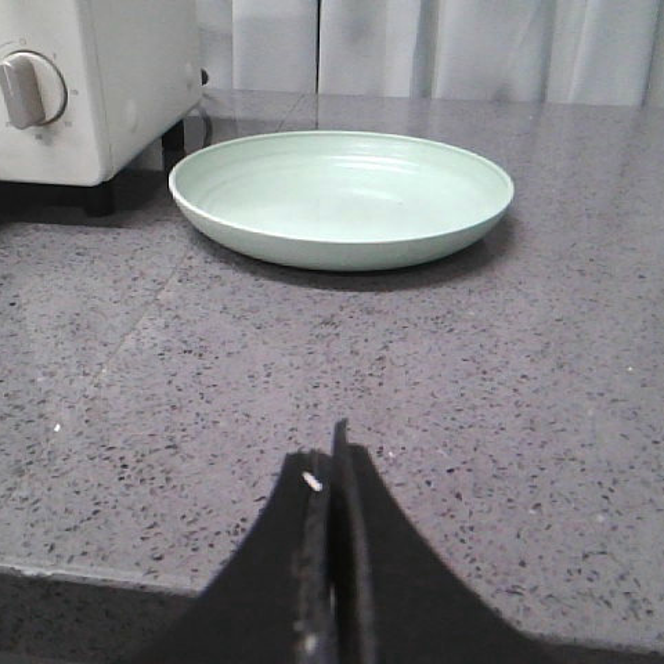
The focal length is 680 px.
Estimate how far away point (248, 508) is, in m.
0.207
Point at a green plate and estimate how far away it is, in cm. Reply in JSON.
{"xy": [349, 201], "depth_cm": 42.8}
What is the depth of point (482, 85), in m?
0.707
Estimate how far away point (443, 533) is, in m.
0.200
